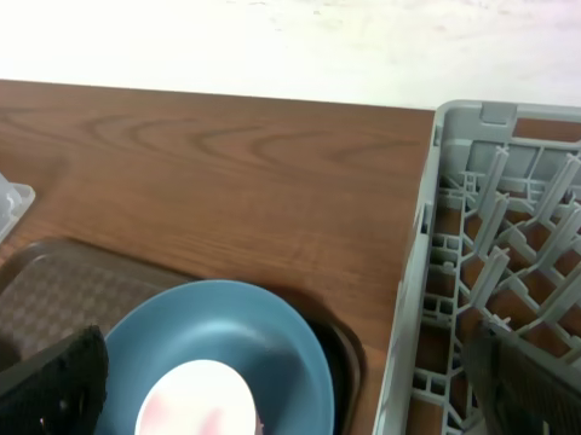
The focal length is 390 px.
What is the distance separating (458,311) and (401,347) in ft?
0.37

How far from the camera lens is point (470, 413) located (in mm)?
285

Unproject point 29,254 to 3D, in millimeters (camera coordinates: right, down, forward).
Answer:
(-310, 44, 456)

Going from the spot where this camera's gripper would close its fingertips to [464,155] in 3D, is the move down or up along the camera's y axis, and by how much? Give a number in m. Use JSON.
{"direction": "up", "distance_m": 0.098}

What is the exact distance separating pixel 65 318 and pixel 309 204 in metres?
0.28

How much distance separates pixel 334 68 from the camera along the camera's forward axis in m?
0.51

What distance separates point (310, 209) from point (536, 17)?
0.30 m

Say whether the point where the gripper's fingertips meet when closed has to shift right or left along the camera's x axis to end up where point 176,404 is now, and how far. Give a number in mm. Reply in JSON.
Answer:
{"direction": "left", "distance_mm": 71}

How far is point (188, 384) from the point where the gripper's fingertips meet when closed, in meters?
0.19

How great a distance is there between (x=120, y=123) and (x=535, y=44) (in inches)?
21.82

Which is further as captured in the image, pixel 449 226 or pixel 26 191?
pixel 26 191

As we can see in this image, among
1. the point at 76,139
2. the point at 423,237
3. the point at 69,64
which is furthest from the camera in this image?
the point at 69,64

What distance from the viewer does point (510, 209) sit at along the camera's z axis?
39.3 cm

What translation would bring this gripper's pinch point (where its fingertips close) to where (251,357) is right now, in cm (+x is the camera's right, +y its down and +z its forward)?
(-3.2, 8.7, 24.7)

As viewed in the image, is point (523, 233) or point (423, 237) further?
point (523, 233)

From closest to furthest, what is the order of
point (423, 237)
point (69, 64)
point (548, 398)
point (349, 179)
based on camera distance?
point (548, 398), point (423, 237), point (349, 179), point (69, 64)

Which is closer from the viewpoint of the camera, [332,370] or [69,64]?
[332,370]

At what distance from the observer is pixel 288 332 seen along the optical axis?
1.073 ft

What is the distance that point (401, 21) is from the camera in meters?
0.44

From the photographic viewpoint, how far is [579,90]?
44.1 centimetres

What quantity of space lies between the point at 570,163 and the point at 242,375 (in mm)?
339

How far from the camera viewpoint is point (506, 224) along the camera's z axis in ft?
1.22

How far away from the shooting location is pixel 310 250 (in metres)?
0.41

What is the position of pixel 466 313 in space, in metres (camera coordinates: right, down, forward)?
(0.147, 0.081, 0.332)

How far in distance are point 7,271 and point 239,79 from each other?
389 mm

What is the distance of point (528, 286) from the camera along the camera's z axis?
34.3cm

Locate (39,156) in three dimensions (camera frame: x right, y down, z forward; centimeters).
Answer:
(-37.9, -9.2, 57.9)
